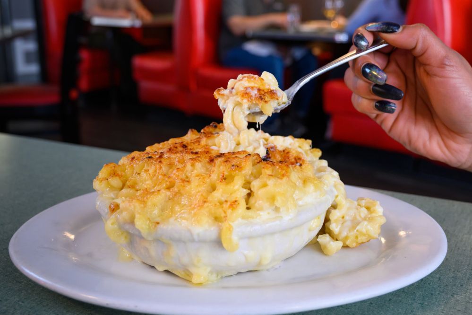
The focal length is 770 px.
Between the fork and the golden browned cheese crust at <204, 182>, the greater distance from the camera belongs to the fork.
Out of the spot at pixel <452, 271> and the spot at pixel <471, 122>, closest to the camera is the spot at pixel <452, 271>.
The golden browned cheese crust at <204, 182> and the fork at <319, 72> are 13.2 centimeters apart.
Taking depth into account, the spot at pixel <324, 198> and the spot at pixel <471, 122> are 17.8 centimeters apart.
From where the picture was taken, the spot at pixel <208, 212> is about 41.5 centimeters away.
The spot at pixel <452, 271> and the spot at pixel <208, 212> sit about 15.1 centimeters from each other.
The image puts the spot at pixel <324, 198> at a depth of 44.7 centimeters.
